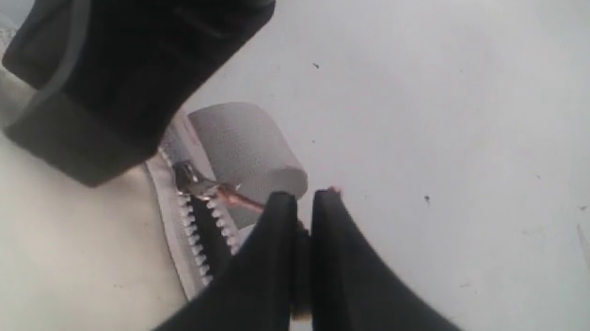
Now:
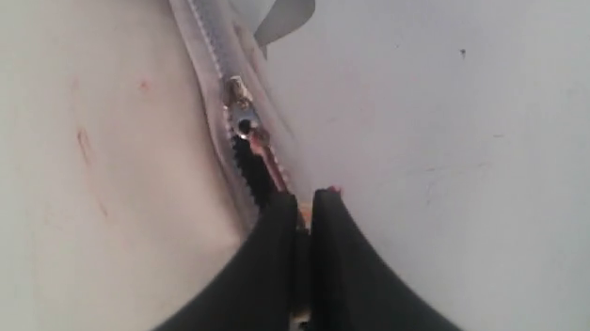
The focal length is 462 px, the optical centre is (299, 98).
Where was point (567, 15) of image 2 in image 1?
[516, 159]
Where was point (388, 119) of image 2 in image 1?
hidden
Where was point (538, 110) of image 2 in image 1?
[500, 255]
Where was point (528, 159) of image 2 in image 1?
[495, 307]
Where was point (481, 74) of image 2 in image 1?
[446, 222]
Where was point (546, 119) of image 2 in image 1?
[508, 264]
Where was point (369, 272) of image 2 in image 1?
on the gripper
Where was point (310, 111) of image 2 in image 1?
hidden
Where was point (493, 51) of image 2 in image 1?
[455, 197]
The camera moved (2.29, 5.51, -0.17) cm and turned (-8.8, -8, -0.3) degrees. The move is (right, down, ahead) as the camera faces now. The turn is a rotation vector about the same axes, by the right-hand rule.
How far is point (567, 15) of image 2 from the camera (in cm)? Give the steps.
Same point in image 1: (516, 159)
Lens distortion: small
With the camera's turn undone = (516, 159) rotated by (8.8, 8, 0.3) degrees = (598, 91)
Parallax in y = 91 - 15 = 76 px
Pixels from centre = 91 - 98 = -7 px
Depth = (focal length * move down - pixels from centre * move ahead) / parallax = (462 * 5.51 - (-7) * (-0.17)) / 76 = (2545.62 - 1.19) / 76 = 2544.43 / 76 = 33.5 cm
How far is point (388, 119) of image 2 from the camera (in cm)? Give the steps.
Same point in image 1: hidden, so can't triangulate
Estimated depth: about 30.7 cm
